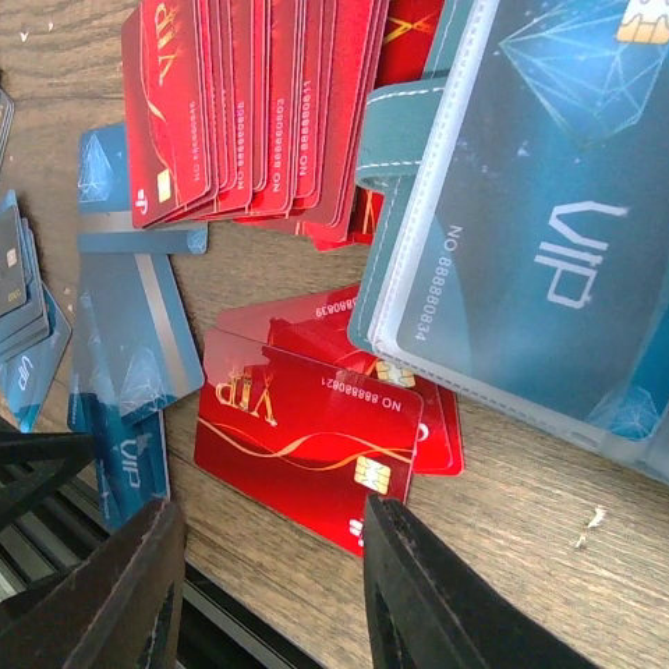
If the picture were mirrored vertically, on which side of the red card at pixel (308, 435) would the blue card at pixel (25, 377) show up, right or left?
left

In the horizontal range covered by the blue card at pixel (25, 377) and the red card at pixel (308, 435), is the red card at pixel (308, 435) at the right or left end?
right

Would the lens need a shorter focus distance for the red card at pixel (308, 435) than for the blue card at pixel (25, 377)?
yes

